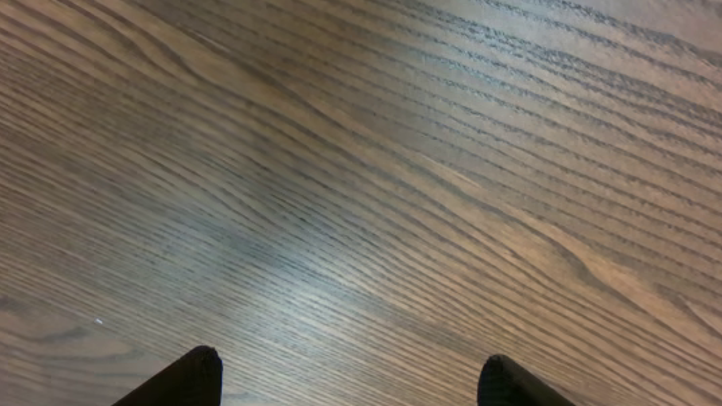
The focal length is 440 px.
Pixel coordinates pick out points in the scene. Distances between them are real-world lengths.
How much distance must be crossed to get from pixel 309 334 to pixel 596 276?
5.62 inches

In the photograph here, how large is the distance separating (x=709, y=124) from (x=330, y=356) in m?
0.20

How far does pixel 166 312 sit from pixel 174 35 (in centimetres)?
13.2

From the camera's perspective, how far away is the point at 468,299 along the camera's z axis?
0.21 meters

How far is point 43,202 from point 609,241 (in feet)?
0.85

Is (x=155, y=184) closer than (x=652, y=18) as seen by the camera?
No

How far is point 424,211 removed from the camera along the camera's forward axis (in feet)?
0.64

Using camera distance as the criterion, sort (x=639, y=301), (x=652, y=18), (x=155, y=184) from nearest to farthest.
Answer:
1. (x=652, y=18)
2. (x=155, y=184)
3. (x=639, y=301)

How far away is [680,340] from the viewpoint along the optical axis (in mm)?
222

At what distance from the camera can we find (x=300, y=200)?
19.4 centimetres

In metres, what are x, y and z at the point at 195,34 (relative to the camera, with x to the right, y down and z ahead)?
(-0.064, -0.065, 0.168)

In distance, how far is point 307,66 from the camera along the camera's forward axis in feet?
0.56

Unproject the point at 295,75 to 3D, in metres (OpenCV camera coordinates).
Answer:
(-0.026, -0.050, 0.174)

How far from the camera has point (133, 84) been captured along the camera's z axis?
0.574ft

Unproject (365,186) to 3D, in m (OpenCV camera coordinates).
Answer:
(0.002, -0.007, 0.191)

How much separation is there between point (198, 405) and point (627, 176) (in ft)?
0.62

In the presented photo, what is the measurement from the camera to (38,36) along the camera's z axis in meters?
0.17

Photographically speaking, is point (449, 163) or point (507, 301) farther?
point (507, 301)

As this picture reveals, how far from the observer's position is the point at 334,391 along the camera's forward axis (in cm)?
23.7

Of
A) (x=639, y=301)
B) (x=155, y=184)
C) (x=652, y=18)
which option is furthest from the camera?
(x=639, y=301)

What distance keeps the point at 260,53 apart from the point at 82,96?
0.08m

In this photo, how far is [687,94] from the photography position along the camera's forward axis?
0.18m

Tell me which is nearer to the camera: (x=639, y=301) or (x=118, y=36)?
(x=118, y=36)
